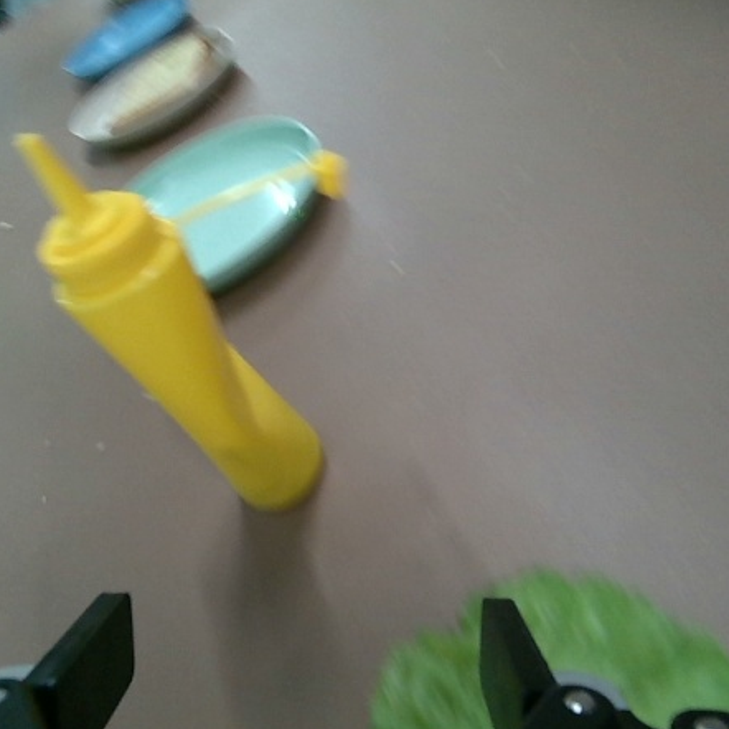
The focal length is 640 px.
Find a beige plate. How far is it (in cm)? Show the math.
Location: (94, 119)
Edges: (83, 139), (232, 44)
Apparent span = √((232 - 83)² + (139 - 44)²) = 177 px
Real span ≈ 18.9 cm
Distance from the camera = focal length × real span / apparent span = 640 × 18.9 / 177 = 68.3 cm
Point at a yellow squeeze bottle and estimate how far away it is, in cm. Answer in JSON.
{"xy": [116, 263], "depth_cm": 19.6}
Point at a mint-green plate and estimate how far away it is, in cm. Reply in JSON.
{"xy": [248, 238], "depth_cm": 44.0}
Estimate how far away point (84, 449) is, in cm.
37.8
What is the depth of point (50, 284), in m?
0.537
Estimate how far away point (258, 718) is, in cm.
23.7
